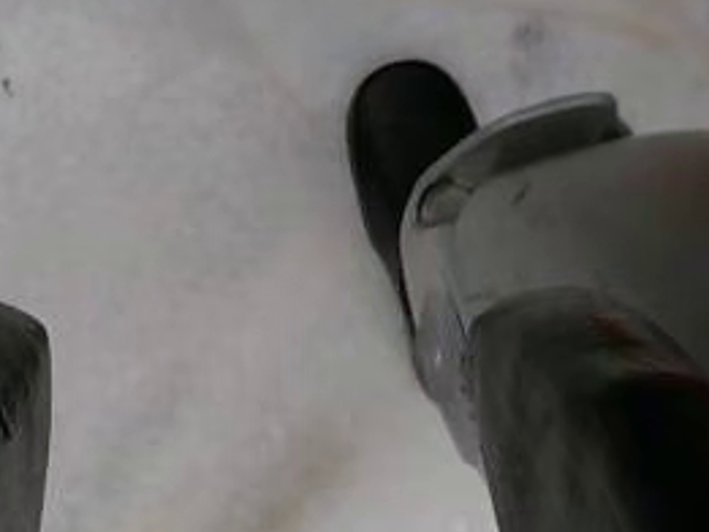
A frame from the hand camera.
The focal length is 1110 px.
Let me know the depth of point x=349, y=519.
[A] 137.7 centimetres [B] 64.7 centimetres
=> B
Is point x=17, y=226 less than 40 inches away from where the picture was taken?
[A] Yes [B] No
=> A
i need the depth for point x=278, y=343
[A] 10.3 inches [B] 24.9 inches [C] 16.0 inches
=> B
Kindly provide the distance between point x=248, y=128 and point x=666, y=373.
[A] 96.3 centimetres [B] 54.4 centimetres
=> B
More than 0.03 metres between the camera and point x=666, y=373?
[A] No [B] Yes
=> B
